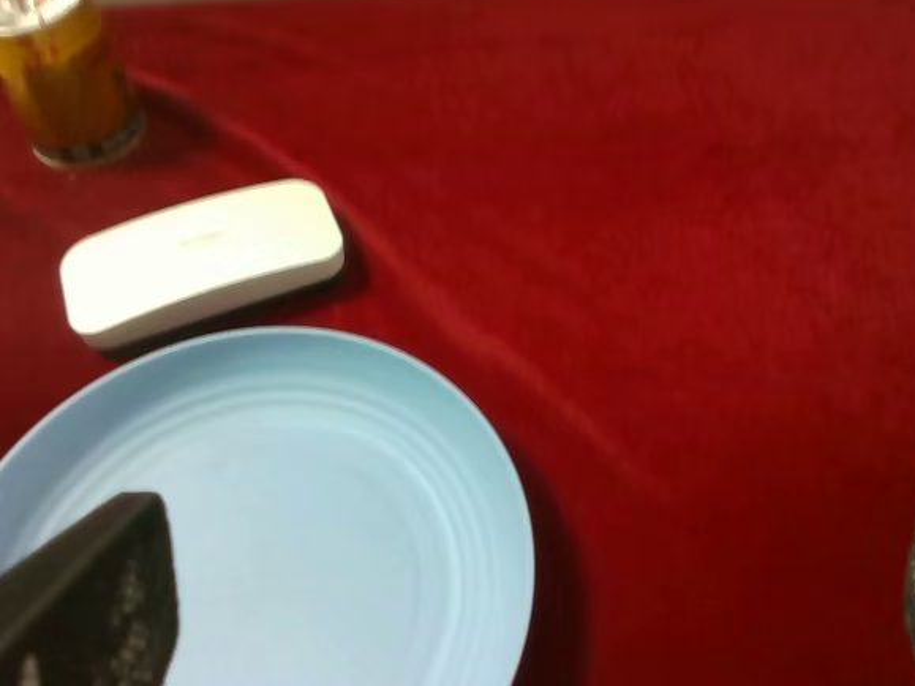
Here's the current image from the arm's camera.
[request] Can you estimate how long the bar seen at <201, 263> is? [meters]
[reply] 0.128
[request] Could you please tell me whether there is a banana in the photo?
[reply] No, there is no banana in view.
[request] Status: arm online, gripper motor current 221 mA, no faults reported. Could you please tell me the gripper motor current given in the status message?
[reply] It is 221 mA.
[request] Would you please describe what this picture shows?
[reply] A light blue plate, a white rounded block-like object and a glass container with amber contents are on a red cloth, with a dark gripper part at the lower left edge.
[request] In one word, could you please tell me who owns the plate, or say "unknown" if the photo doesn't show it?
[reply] Unknown
